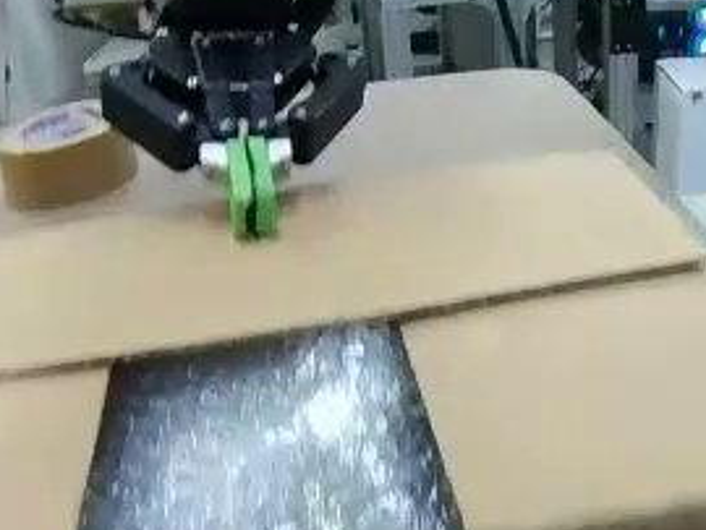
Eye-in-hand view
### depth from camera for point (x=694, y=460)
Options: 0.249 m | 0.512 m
0.249 m

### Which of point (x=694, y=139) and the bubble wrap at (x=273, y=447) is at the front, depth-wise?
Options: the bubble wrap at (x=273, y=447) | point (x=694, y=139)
the bubble wrap at (x=273, y=447)

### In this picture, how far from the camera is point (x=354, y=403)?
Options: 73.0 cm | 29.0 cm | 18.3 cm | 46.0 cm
29.0 cm

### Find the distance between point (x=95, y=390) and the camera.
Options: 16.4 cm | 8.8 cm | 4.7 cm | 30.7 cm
30.7 cm

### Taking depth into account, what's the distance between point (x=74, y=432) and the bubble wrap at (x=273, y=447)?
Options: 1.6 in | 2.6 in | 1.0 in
2.6 in

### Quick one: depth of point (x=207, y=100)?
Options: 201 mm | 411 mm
411 mm

